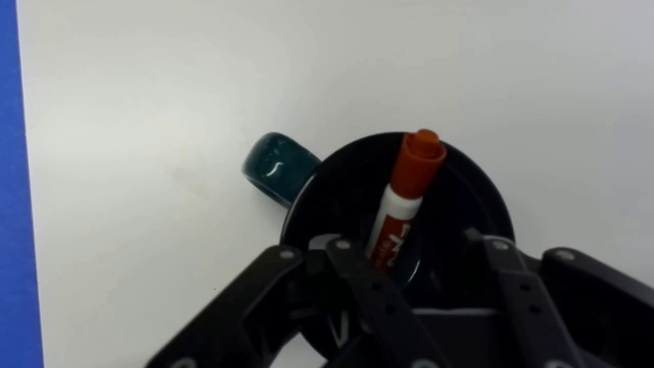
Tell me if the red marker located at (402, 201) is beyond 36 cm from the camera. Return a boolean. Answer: false
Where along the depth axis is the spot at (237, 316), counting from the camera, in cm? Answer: 9.2
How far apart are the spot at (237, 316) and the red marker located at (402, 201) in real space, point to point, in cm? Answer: 8.8
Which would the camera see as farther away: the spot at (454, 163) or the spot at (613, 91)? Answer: spot at (613, 91)
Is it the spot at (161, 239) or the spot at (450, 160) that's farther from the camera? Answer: spot at (161, 239)
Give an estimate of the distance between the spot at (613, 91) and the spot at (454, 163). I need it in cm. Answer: 20.6
